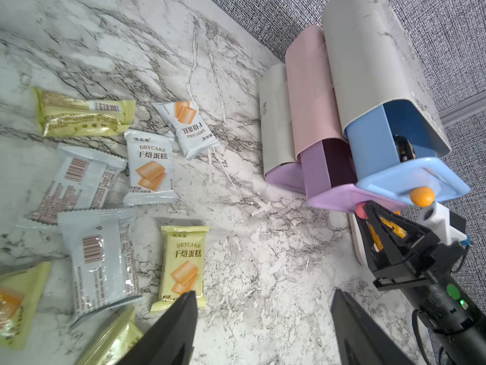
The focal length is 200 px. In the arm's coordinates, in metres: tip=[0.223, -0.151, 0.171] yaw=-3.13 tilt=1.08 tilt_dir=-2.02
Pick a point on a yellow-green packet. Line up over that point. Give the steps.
Yellow-green packet: pixel (120, 336)
Where the gripper would land: (166, 295)
Error right in the picture ≈ -0.032 m
Error up in the picture ≈ -0.027 m
Picture right, in the arm's axes = (cos(yaw), sin(yaw)) = (cos(-3.13), sin(-3.13)) = (-1.000, -0.012)
Picture up, in the arm's axes = (-sin(yaw), cos(yaw)) = (0.012, -1.000)
Move = error right · picture right + error up · picture up = -0.032 · (-1.000, -0.012) + (-0.027) · (0.012, -1.000) = (0.032, 0.027) m
New position = tip + move = (0.223, -0.151) + (0.032, 0.027) = (0.255, -0.124) m
Distance to move = √(0.032² + 0.027²) = 0.042 m
Already lined up (within 0.02 m)? 0.042 ≥ 0.02, so no
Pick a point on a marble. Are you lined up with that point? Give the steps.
Marble: pixel (167, 50)
Where the gripper would land: (166, 295)
Error right in the picture ≈ -0.053 m
Error up in the picture ≈ 0.315 m
Picture right, in the arm's axes = (cos(yaw), sin(yaw)) = (cos(-3.13), sin(-3.13)) = (-1.000, -0.012)
Picture up, in the arm's axes = (-sin(yaw), cos(yaw)) = (0.012, -1.000)
Move = error right · picture right + error up · picture up = -0.053 · (-1.000, -0.012) + 0.315 · (0.012, -1.000) = (0.057, -0.314) m
New position = tip + move = (0.223, -0.151) + (0.057, -0.314) = (0.280, -0.465) m
Distance to move = √(0.057² + (-0.314)²) = 0.319 m
Lined up (within 0.02 m)? 0.319 ≥ 0.02, so no
